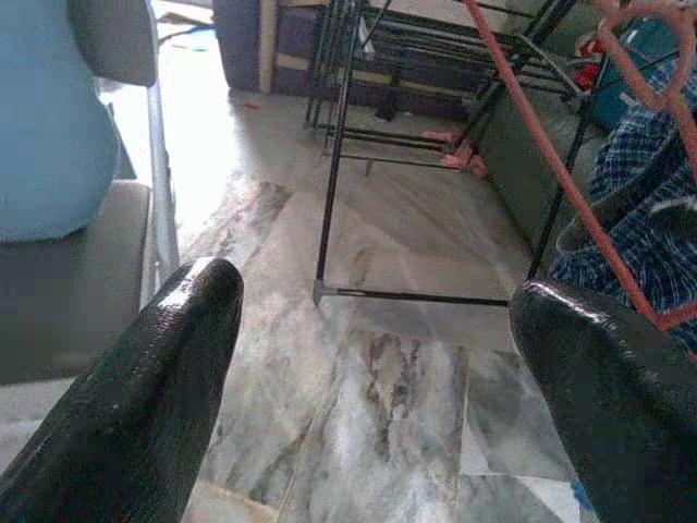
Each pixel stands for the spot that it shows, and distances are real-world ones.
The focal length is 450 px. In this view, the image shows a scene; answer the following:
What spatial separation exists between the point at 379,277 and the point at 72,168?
79.4 cm

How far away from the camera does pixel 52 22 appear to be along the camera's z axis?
0.448 m

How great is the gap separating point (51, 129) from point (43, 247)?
0.151 meters

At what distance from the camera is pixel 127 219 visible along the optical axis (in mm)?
608

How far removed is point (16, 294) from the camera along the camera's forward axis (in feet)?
1.598

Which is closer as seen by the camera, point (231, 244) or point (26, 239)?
point (26, 239)

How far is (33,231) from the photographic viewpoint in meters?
0.526

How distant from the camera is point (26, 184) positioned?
494 millimetres

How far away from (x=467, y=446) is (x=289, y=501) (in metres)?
0.374

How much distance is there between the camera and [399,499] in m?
0.804

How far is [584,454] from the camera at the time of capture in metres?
0.078

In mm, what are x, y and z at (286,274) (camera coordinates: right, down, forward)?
(-163, 31, 1119)

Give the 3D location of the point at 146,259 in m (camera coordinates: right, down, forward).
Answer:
(-0.267, -0.002, 0.575)

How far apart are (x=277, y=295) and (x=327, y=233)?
0.200m

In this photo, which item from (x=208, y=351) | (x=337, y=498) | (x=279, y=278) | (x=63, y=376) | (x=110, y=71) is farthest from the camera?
(x=279, y=278)

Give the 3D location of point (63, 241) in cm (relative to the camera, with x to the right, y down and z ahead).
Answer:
(-36.3, -2.6, 55.6)

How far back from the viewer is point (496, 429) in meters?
0.945

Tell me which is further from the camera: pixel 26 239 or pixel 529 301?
pixel 26 239

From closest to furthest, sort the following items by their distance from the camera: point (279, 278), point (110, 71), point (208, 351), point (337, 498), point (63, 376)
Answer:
point (208, 351), point (63, 376), point (110, 71), point (337, 498), point (279, 278)

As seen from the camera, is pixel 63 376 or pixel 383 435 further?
pixel 383 435

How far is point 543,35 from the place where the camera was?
1.218m

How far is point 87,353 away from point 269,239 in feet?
2.459

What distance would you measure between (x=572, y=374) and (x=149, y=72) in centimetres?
59.1
